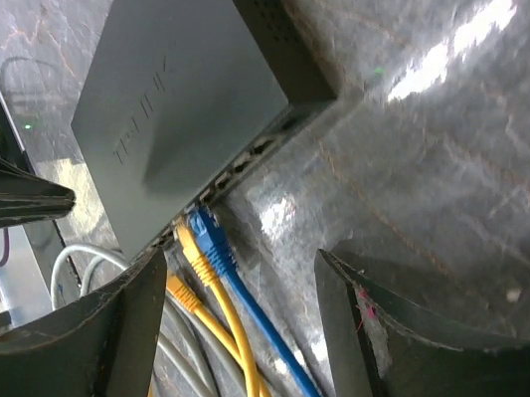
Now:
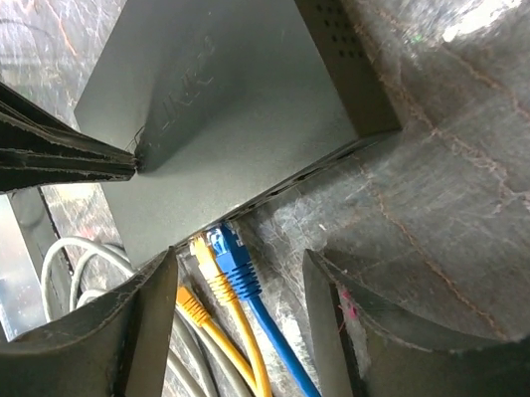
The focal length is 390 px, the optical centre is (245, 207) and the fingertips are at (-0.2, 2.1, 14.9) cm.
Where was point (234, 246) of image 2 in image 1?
[210, 226]
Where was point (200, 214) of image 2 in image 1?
[178, 197]
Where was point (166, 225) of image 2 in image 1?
[153, 213]
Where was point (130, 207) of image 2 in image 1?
[119, 200]
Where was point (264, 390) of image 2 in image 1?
[247, 362]
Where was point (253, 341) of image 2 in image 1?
[235, 316]
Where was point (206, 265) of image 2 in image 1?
[189, 248]
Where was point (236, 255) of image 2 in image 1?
[212, 234]
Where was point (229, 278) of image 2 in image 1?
[208, 257]
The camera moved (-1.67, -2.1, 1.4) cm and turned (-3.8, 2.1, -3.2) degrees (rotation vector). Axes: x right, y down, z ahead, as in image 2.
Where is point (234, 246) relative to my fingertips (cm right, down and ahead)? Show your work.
Match in image 1: (210, 226)
Lens distortion: small
Without the rotation = (210, 226) rotated by (3.8, -2.1, 3.2) degrees = (195, 198)
Parallax in y = 198 − 246 = -48 px
Pixels from centre = 198 − 207 = -9 px
Depth = (focal length × move down − pixels from centre × move ahead) / parallax = (390 × (-2.1) − (-9) × 1.4) / (-48) = (-819 − (-12.6)) / (-48) = -806.4 / (-48) = 16.8 cm
Right of the camera = (x − centre x) × depth / focal length = (234 − 245) × 16.8 / 390 = -0.5 cm
Down from the camera = (y − centre y) × depth / focal length = (246 − 207) × 16.8 / 390 = 1.7 cm
From the fingertips = (right, down, depth) − fingertips = (-0.5, 1.7, 16.8) − (-0.2, 2.1, 14.9) = (-0.3, -0.4, 1.9) cm
Between the fingers? no
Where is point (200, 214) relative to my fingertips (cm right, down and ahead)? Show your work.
Match in image 1: (178, 197)
Lens distortion: small
Without the rotation = (178, 197) rotated by (3.8, -2.1, 3.2) degrees = (164, 167)
Parallax in y = 167 − 214 = -47 px
Pixels from centre = 167 − 207 = -40 px
Depth = (focal length × move down − pixels from centre × move ahead) / parallax = (390 × (-2.1) − (-40) × 1.4) / (-47) = (-819 − (-56)) / (-47) = -763 / (-47) = 16.2 cm
Right of the camera = (x − centre x) × depth / focal length = (200 − 245) × 16.2 / 390 = -1.9 cm
Down from the camera = (y − centre y) × depth / focal length = (214 − 207) × 16.2 / 390 = 0.3 cm
From the fingertips = (right, down, depth) − fingertips = (-1.9, 0.3, 16.2) − (-0.2, 2.1, 14.9) = (-1.7, -1.8, 1.3) cm
Between the fingers? no
